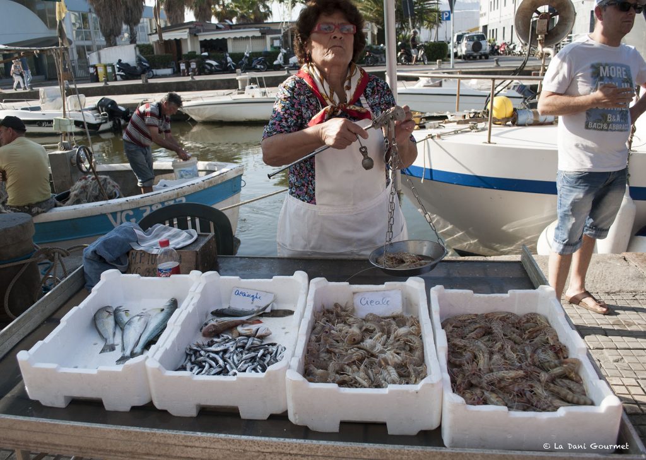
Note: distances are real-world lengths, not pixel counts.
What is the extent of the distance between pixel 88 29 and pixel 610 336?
47181mm

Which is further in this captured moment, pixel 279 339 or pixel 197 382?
pixel 279 339

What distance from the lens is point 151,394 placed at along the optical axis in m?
1.85

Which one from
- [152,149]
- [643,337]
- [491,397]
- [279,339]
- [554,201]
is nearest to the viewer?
[491,397]

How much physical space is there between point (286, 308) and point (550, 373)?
3.72 ft

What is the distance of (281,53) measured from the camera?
33.1m

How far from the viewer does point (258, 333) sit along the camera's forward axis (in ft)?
7.06

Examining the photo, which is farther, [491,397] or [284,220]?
[284,220]

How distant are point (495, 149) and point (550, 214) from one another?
100 cm

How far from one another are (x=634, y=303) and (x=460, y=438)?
3.23 m

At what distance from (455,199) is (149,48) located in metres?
39.8

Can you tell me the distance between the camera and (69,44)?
25.5 ft

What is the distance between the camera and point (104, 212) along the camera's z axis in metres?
6.52

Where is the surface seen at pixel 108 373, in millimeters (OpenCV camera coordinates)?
(-741, 494, 1806)

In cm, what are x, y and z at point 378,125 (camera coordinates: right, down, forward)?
(25, -47, 237)

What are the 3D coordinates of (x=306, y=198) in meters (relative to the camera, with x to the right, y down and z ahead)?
(-0.09, -0.17, 2.86)

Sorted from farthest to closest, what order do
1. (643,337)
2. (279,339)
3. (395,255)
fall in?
(643,337) → (395,255) → (279,339)

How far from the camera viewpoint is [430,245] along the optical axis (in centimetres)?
264

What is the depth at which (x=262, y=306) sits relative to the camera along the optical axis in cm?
235

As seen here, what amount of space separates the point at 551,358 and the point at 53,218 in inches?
241

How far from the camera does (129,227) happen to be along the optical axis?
2955 mm

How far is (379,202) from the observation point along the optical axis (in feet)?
9.61

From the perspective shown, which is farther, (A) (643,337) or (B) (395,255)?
(A) (643,337)
